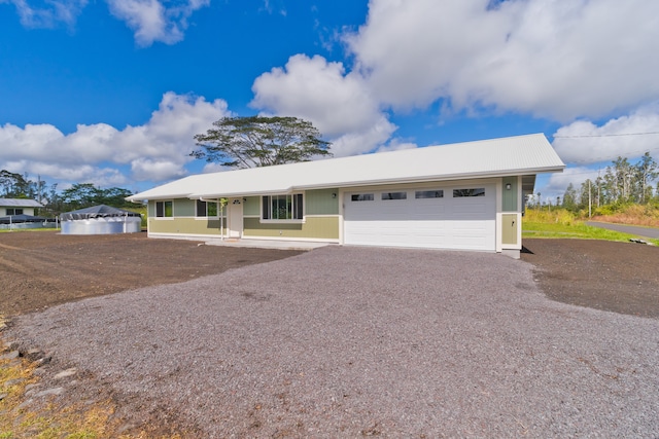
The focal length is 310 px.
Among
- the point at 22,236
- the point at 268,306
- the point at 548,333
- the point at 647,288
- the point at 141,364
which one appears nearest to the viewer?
the point at 141,364

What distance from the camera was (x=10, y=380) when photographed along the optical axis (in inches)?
98.5

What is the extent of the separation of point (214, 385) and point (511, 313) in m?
3.59

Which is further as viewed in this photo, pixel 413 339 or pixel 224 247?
pixel 224 247

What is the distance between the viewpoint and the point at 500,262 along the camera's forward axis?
7.51m

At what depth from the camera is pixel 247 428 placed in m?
1.91

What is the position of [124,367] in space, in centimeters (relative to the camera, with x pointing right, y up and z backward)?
(-178, -129, -266)

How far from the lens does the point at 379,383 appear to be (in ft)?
7.70

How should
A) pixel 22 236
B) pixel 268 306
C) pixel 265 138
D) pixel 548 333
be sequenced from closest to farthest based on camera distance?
pixel 548 333, pixel 268 306, pixel 22 236, pixel 265 138

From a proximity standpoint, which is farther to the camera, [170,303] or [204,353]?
[170,303]

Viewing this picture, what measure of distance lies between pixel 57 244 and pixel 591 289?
19882mm

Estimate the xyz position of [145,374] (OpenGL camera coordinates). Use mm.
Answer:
(-1522, -1288, -2539)

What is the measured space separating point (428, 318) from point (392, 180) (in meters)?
6.75

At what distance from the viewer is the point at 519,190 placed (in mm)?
8820

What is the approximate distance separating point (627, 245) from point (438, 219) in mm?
7357

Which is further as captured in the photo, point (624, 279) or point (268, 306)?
point (624, 279)

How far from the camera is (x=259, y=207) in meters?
13.6

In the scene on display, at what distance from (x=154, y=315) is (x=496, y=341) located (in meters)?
4.00

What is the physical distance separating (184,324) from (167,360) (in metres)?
0.89

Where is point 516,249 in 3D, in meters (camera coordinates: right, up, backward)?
(5.50, -0.88, -9.02)

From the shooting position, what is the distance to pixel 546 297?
4770 millimetres

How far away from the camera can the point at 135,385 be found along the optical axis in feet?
7.88

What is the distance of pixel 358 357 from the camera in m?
2.77
